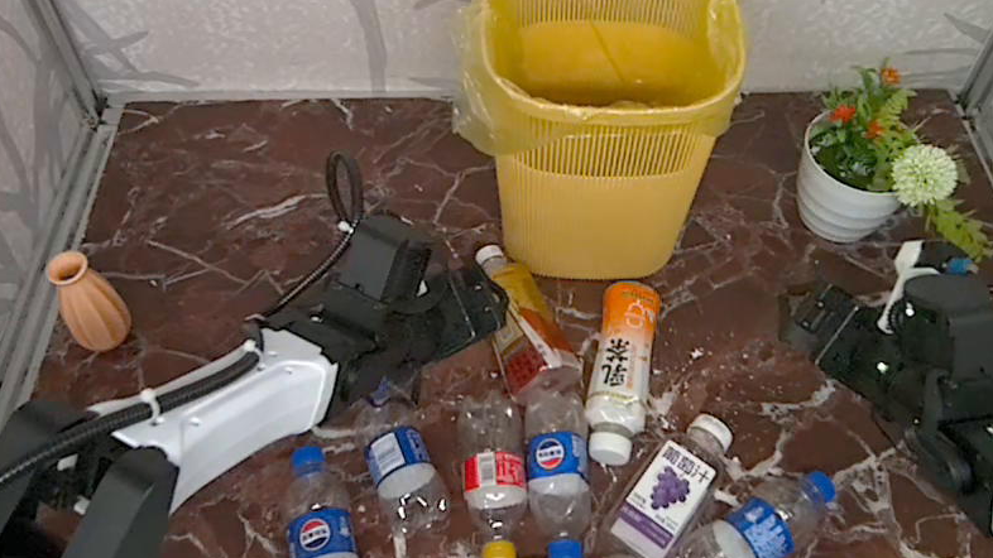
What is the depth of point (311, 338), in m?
0.655
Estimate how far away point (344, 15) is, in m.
1.175
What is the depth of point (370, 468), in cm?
87.2
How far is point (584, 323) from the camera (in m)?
1.016
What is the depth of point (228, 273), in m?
1.062
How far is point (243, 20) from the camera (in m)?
1.180
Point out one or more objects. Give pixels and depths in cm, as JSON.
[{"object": "white pot with flowers", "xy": [860, 164], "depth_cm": 105.5}, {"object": "small peach ribbed vase", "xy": [92, 311], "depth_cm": 93.7}]
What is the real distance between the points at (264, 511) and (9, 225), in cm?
48.2
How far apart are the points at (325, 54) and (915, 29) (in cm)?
76.7
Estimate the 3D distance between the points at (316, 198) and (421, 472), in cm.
39.4
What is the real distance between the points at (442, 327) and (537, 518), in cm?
20.1
